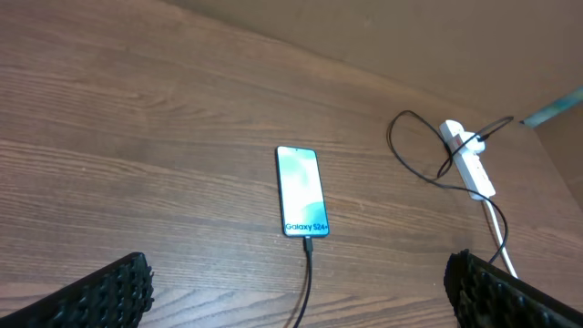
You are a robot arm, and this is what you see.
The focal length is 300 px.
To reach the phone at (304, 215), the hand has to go right.
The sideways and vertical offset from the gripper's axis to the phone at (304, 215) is 0.8 in right and 7.9 in down.
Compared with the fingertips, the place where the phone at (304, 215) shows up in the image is higher.
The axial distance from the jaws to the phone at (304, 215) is 12.1 in.
